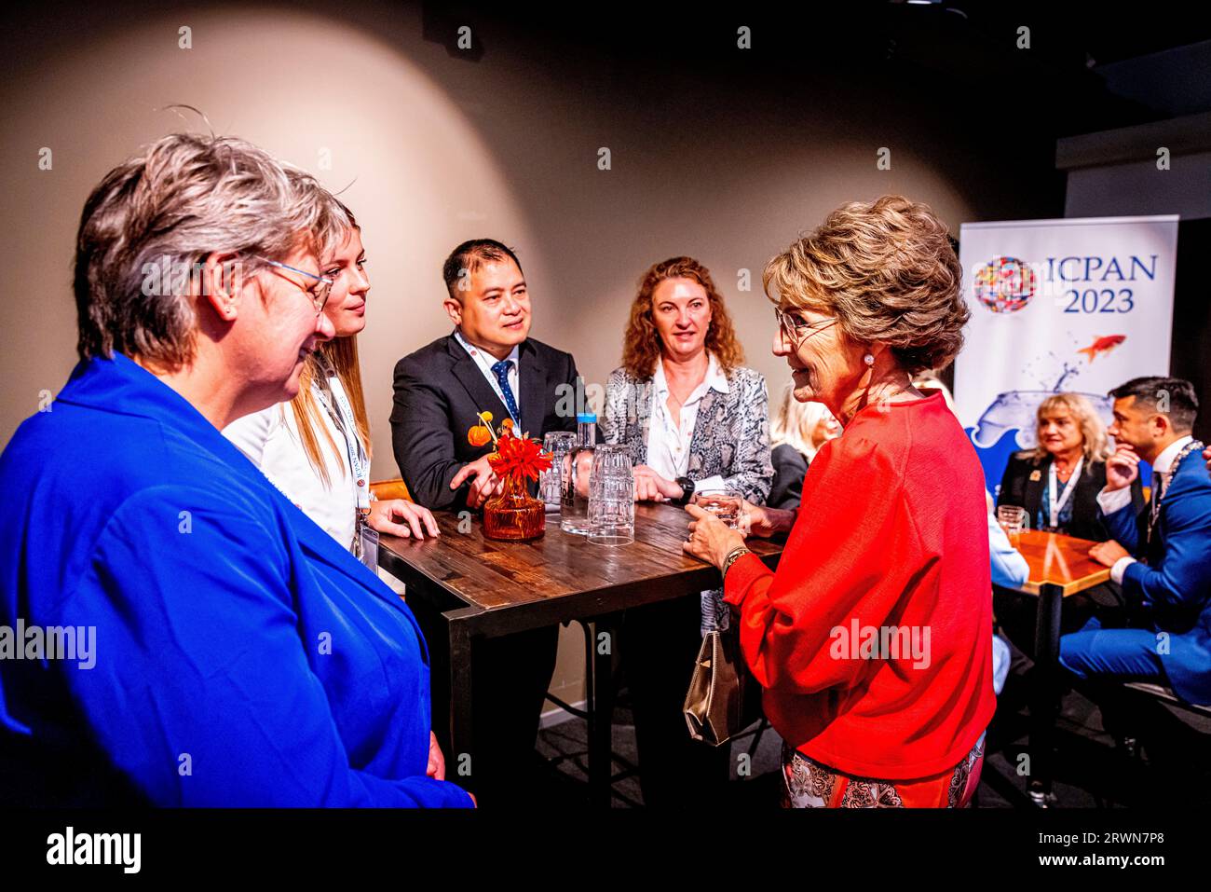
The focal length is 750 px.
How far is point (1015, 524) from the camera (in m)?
2.99
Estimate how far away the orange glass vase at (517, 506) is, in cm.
180.6
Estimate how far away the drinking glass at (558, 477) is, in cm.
206.4
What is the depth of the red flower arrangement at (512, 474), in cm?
179.6
